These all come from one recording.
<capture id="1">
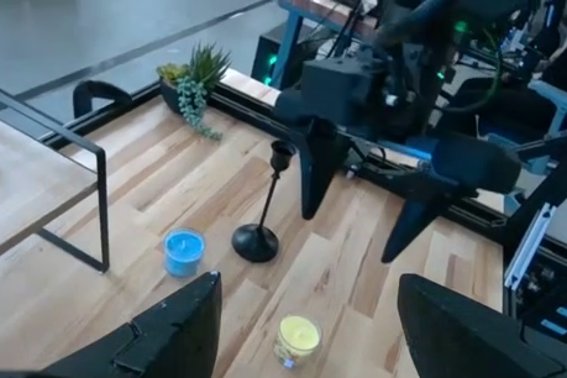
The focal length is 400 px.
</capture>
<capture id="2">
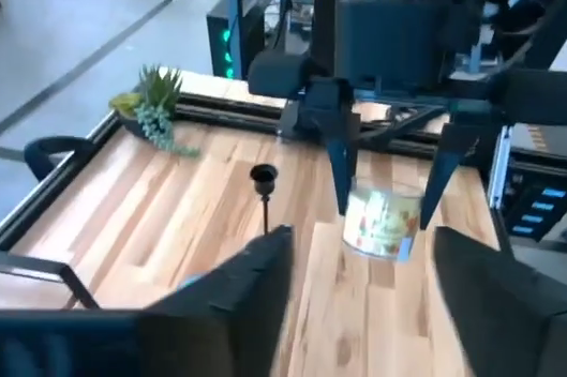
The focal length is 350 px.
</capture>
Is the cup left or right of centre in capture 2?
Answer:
Right.
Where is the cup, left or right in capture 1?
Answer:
Left.
